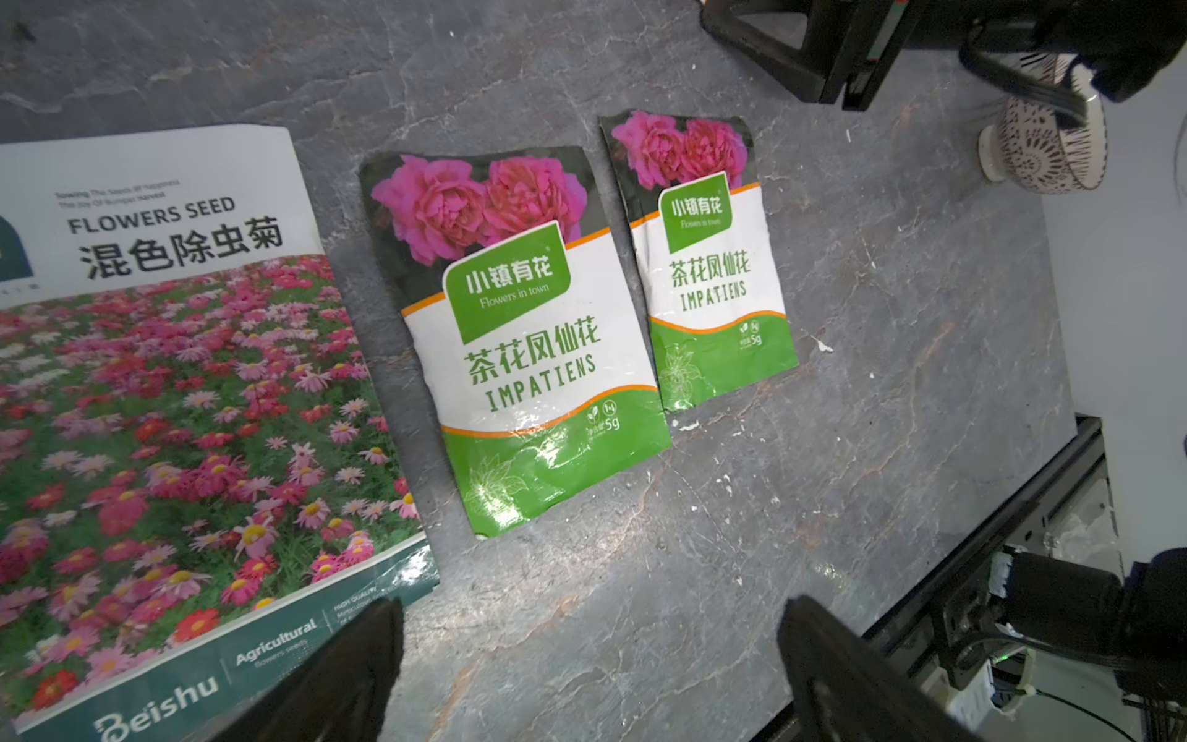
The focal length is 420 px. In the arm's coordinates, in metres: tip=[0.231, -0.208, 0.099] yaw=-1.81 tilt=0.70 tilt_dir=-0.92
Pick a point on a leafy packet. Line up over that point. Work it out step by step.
Leafy packet: pixel (686, 176)
Spot straight below the gripper: (490, 514)
Error right in the image ≈ 0.106 m
Error up in the image ≈ 0.160 m
Image right, in the arm's axes = (cos(yaw), sin(yaw)) = (cos(-1.81), sin(-1.81)) = (-0.237, -0.972)
Image up, in the arm's axes = (-sin(yaw), cos(yaw)) = (0.972, -0.237)
Move = error right × image right + error up × image up = 0.106 × (-0.237, -0.972) + 0.160 × (0.972, -0.237) = (0.130, -0.141) m
Goal = tip + move = (0.231, -0.208) + (0.130, -0.141) = (0.361, -0.349) m
Distance to move = √(0.130² + (-0.141)²) = 0.192 m
Lined up to begin with (within 0.02 m)? 0.192 ≥ 0.02, so no
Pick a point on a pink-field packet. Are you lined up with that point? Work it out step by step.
Pink-field packet: pixel (212, 519)
Spot straight below the gripper: (490, 514)
Error right in the image ≈ -0.091 m
Error up in the image ≈ 0.010 m
Image right, in the arm's axes = (cos(yaw), sin(yaw)) = (cos(-1.81), sin(-1.81)) = (-0.237, -0.972)
Image up, in the arm's axes = (-sin(yaw), cos(yaw)) = (0.972, -0.237)
Move = error right × image right + error up × image up = -0.091 × (-0.237, -0.972) + 0.010 × (0.972, -0.237) = (0.031, 0.086) m
Goal = tip + move = (0.231, -0.208) + (0.031, 0.086) = (0.262, -0.122) m
Distance to move = √(0.031² + 0.086²) = 0.091 m
Lined up (within 0.02 m)? 0.091 ≥ 0.02, so no
